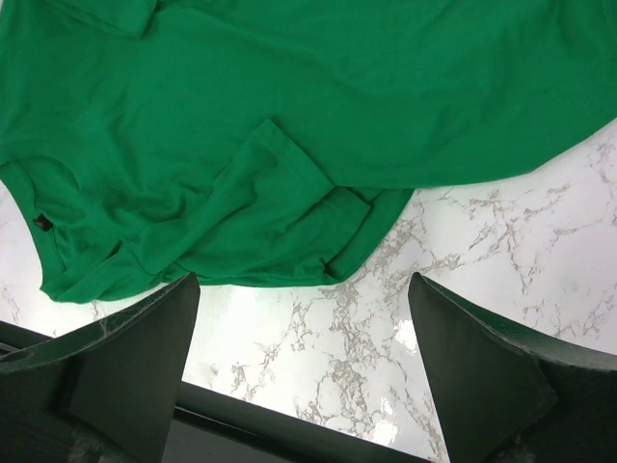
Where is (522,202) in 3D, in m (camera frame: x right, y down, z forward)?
(0.174, -0.025, 0.302)

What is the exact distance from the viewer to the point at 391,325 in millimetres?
314

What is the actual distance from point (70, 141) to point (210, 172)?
16.0 cm

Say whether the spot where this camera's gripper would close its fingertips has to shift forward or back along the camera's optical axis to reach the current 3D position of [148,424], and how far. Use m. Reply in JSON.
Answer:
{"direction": "back", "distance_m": 0.046}

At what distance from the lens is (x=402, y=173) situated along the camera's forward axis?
1.045 ft

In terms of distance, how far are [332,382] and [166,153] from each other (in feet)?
0.85

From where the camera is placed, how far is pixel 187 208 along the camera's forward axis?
0.35 meters

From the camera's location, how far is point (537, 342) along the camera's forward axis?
0.265 ft

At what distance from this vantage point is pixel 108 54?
383 mm

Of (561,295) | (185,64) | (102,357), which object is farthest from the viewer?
(185,64)

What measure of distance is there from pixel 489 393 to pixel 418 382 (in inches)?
9.56

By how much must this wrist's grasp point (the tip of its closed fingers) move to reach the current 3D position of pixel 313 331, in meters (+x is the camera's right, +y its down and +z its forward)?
(0.008, 0.065, 0.177)

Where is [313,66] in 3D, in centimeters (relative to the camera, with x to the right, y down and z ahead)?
(0.6, -15.0, 34.0)

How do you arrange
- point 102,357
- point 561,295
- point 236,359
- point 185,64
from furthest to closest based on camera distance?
1. point 185,64
2. point 236,359
3. point 561,295
4. point 102,357

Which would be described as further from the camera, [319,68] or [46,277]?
[46,277]

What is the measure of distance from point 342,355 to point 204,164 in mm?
212

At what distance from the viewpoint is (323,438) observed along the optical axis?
1.048ft

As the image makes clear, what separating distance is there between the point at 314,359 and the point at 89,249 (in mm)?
244

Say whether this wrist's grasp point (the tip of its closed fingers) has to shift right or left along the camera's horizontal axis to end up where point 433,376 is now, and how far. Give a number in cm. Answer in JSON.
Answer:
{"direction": "right", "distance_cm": 4.3}

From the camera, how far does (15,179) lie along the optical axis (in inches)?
15.51

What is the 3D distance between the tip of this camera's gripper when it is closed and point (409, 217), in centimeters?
19.4

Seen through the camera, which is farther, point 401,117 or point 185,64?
point 185,64

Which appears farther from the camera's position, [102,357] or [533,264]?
[533,264]

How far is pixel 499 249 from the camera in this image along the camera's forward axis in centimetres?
30.2

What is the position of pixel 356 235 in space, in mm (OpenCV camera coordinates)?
(42, 3, 322)

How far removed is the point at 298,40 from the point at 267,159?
116mm

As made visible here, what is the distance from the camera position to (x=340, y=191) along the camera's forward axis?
0.32 meters
